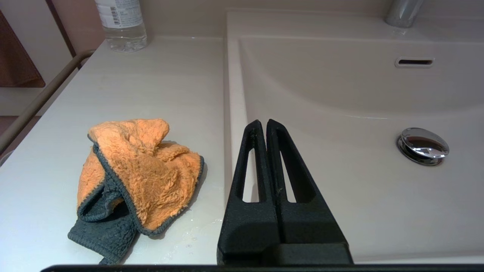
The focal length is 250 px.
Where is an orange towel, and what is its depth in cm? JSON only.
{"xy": [140, 174], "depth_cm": 17.6}
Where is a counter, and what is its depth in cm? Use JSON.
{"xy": [159, 83], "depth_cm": 36.7}
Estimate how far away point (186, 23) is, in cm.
47.6
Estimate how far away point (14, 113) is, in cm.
60.9
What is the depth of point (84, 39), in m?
0.51
